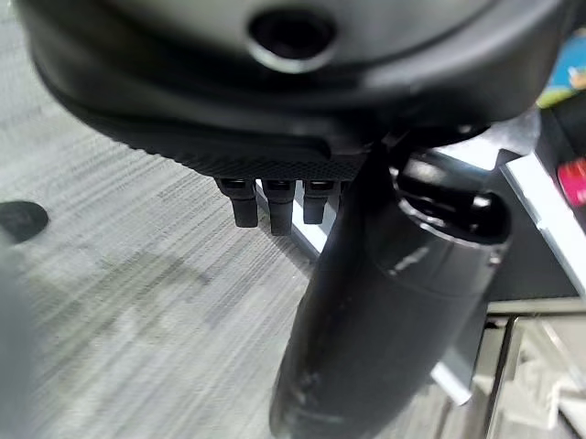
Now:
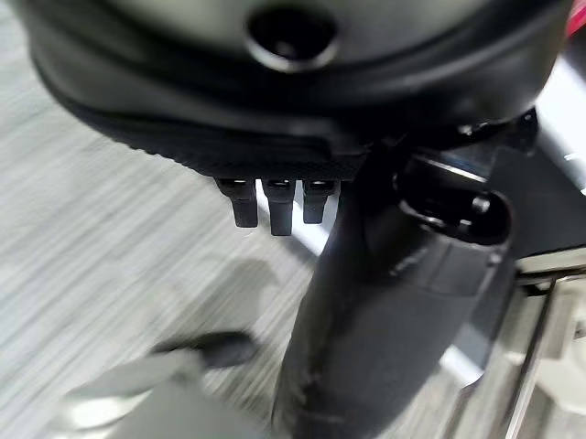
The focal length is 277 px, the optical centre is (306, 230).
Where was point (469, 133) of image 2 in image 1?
on the gripper
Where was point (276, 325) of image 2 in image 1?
hidden
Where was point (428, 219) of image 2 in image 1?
on the gripper
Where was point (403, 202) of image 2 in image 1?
on the gripper
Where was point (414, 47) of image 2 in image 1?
on the gripper
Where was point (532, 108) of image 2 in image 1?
on the gripper
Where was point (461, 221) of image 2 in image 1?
on the gripper
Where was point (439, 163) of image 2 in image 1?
on the gripper
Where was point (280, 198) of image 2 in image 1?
on the gripper
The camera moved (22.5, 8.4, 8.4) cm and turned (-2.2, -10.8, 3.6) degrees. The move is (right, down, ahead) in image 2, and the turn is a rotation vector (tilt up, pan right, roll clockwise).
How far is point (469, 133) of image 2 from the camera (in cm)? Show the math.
In image 1: it moves with the camera, so can't triangulate
Depth by eye ≈ 6.1 cm
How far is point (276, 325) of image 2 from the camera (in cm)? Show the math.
In image 1: hidden, so can't triangulate
Depth by eye ≈ 62.3 cm
